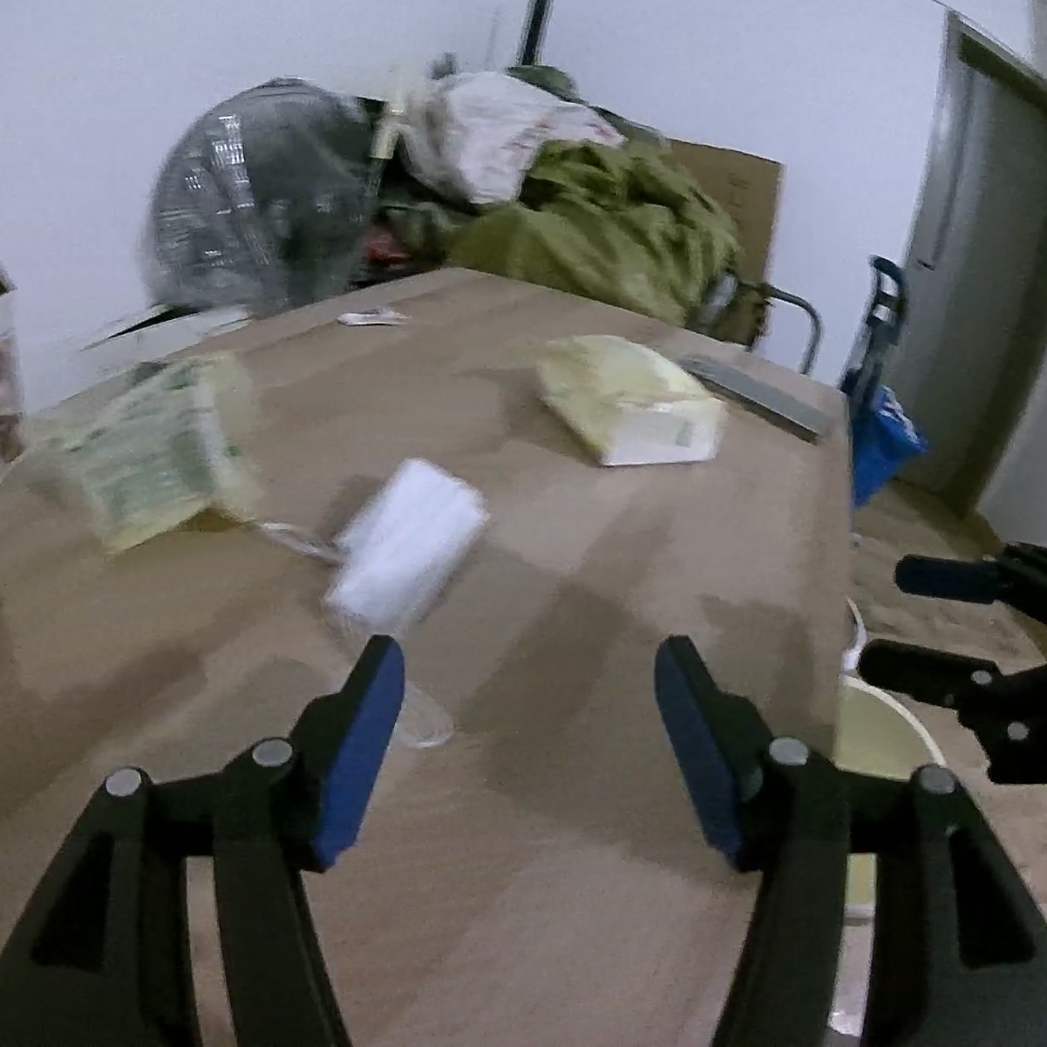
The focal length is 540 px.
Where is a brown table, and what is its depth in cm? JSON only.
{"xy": [578, 612], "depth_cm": 24.4}
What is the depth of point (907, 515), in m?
1.922
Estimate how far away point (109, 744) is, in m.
0.140
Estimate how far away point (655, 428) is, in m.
0.341
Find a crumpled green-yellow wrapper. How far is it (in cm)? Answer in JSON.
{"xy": [155, 451], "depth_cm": 20.9}
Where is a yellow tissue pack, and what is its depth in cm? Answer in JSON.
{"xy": [630, 398], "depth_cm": 33.5}
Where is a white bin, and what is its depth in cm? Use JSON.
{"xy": [896, 738], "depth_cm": 35.9}
